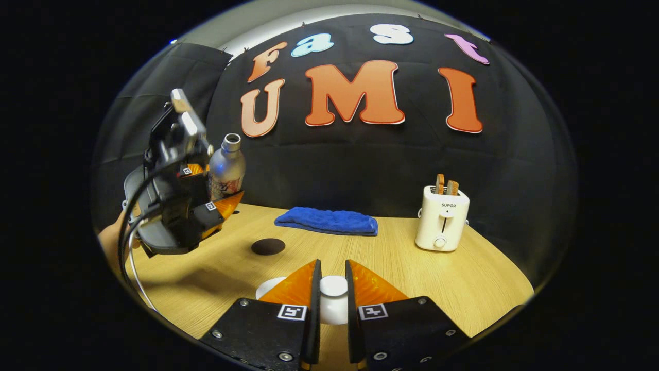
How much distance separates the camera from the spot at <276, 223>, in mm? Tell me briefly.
Along the camera's viewing axis, the spot at <276, 223> is 570 mm out.
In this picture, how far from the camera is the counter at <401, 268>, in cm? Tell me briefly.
The counter at <401, 268> has a depth from the camera of 30.3 cm.
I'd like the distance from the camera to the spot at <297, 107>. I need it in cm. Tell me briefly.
The camera sees the spot at <297, 107> at a depth of 58.8 cm.
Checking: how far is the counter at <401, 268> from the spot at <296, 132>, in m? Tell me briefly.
The estimated distance from the spot at <296, 132> to the counter at <401, 268> is 0.626 m.
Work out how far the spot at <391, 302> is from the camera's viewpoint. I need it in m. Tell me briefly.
Looking through the camera, the spot at <391, 302> is about 0.069 m away.
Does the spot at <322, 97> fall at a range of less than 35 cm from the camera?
no
